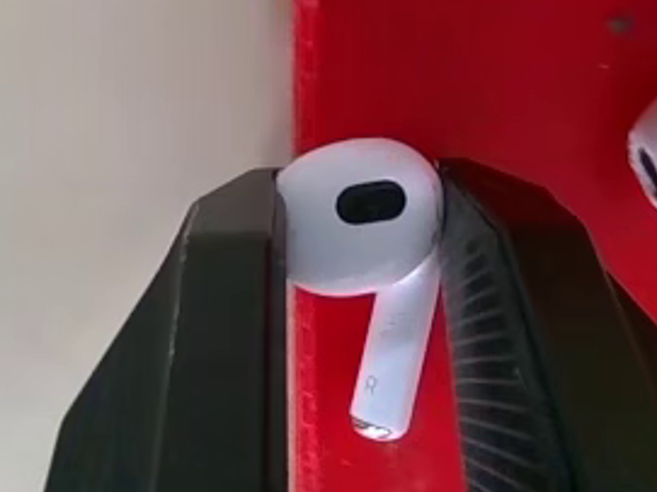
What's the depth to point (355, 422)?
about 11.2 centimetres
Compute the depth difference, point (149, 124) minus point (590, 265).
about 3.4 centimetres
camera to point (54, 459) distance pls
about 6.6 centimetres
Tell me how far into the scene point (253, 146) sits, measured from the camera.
about 11.0 centimetres
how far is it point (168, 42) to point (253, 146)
about 1.5 centimetres
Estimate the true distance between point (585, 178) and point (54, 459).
about 7.3 centimetres
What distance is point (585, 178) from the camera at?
about 11.5 centimetres
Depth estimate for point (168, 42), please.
about 10.7 centimetres
